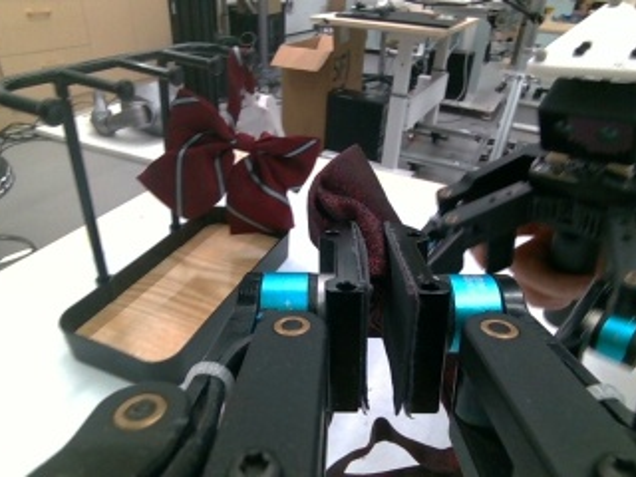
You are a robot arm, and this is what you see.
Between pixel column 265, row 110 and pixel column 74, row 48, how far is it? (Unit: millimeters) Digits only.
2723
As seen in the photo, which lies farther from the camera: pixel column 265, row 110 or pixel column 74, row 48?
pixel column 74, row 48
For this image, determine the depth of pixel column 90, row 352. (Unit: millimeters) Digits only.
298
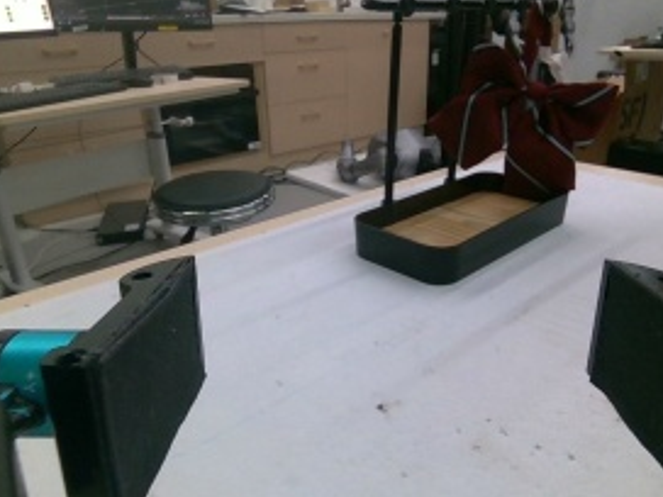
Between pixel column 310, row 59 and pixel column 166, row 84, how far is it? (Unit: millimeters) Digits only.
1448
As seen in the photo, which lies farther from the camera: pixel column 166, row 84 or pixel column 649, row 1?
pixel column 649, row 1
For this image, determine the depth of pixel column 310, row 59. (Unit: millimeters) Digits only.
2939
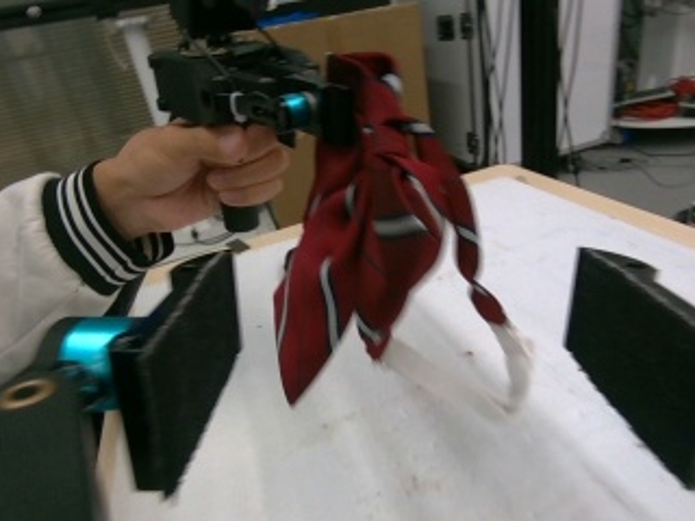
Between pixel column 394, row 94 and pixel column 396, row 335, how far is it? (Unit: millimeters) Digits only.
246
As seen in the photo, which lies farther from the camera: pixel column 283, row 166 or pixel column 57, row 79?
pixel column 57, row 79
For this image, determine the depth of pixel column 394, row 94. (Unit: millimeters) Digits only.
178
